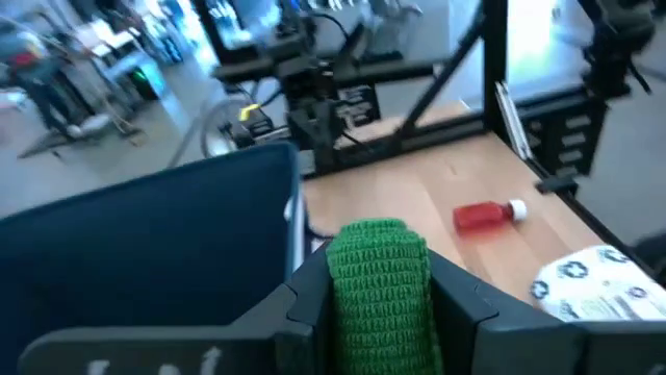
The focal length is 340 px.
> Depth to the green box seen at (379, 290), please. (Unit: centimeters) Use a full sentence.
In camera coordinates, the green box seen at (379, 290) has a depth of 7.8 centimeters.
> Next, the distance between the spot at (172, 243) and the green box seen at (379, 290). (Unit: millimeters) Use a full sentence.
The direct distance between the spot at (172, 243) and the green box seen at (379, 290) works out to 377 millimeters.
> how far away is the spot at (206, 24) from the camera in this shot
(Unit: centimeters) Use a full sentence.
Along the camera's viewing axis, the spot at (206, 24) is 88.8 centimeters out.
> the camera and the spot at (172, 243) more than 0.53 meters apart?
No
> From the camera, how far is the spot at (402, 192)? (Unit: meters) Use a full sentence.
The depth of the spot at (402, 192) is 0.642 meters.
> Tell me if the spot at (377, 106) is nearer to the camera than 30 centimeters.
No
